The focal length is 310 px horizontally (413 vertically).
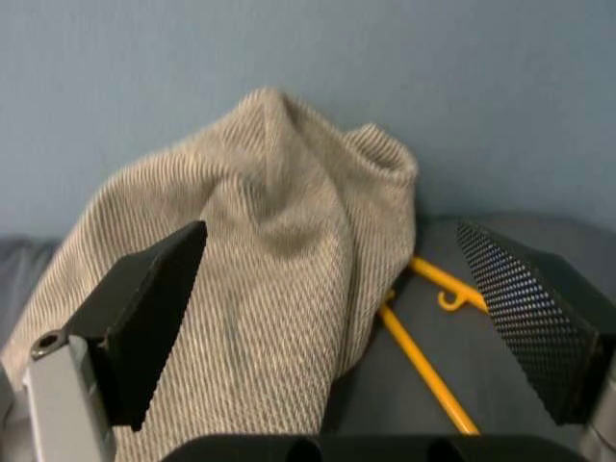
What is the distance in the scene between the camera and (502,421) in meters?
0.231

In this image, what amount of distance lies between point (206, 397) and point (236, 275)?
0.255ft

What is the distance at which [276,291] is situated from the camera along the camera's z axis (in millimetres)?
266

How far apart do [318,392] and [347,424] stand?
1.88 inches

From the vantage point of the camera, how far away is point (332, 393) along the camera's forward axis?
273 mm

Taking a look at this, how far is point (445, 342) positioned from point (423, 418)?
0.187ft

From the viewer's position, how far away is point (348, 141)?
32.9 centimetres

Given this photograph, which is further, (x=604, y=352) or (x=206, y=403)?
(x=206, y=403)

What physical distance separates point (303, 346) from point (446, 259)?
0.591 feet

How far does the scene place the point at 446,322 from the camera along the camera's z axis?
0.941ft

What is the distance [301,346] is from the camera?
0.242m

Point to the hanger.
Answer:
(423,370)

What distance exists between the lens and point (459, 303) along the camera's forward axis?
291 millimetres

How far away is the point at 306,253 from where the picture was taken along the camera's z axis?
0.283 metres

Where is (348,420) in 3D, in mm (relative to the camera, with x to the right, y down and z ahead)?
(36, 116, 257)

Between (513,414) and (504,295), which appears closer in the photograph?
(504,295)

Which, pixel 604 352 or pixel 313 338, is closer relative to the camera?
pixel 604 352

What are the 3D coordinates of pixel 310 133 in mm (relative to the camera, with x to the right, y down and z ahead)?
(5, -77, 322)
